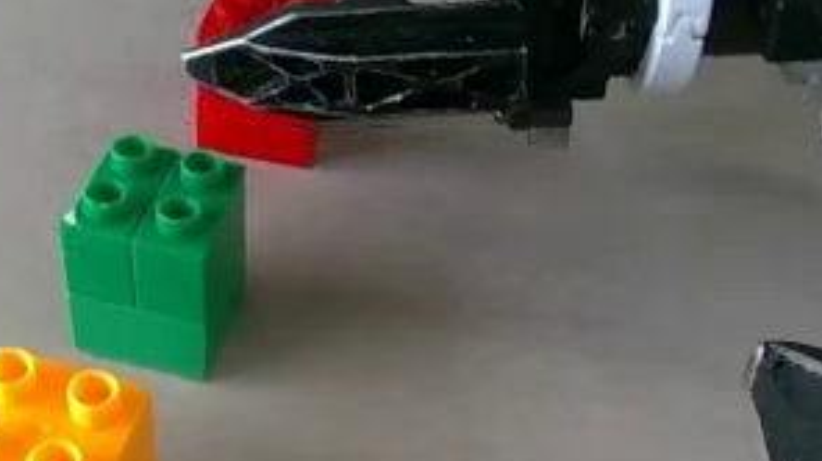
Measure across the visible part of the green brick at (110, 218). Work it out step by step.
Actual span ≈ 3.5 cm
Edges: (88, 295), (134, 138)
Span in the image = √((134 - 88)² + (295 - 138)²) = 164 px
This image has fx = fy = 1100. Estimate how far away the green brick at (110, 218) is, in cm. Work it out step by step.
Distance = focal length × actual span / span in the image = 1100 × 3.5 / 164 = 23.5 cm
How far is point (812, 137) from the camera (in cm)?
30.1
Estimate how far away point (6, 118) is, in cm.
29.9
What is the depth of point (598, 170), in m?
0.288
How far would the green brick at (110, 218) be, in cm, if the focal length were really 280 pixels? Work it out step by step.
Distance = focal length × actual span / span in the image = 280 × 3.5 / 164 = 6.0 cm
